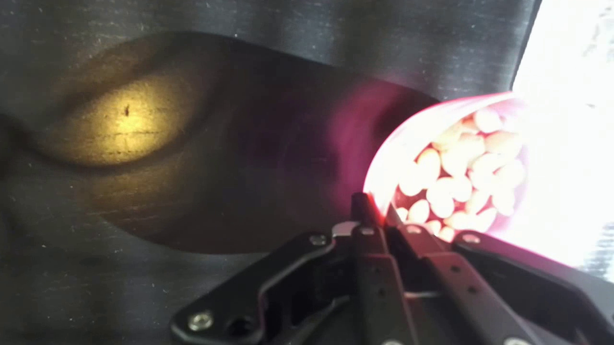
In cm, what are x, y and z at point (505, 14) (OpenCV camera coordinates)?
(9.8, -8.1, 17.7)

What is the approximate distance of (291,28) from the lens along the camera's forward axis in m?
0.165

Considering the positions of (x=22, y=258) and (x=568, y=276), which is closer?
(x=568, y=276)

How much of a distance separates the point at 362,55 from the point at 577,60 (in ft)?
0.395

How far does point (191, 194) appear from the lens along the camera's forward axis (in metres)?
0.188

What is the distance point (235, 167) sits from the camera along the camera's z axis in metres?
0.186

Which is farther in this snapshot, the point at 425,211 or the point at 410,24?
the point at 425,211

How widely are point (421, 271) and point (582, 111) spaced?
0.559 feet

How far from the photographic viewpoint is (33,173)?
0.565ft

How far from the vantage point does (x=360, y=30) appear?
0.557ft

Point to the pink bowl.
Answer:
(400, 149)

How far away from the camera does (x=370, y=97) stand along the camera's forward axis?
18.3 centimetres

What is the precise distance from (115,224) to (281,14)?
0.452ft

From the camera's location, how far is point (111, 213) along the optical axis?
0.608 feet

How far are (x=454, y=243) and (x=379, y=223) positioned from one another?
0.028 m

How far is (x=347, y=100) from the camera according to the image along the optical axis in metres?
0.182

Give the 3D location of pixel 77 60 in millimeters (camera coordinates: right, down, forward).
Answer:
(-103, -51, 157)
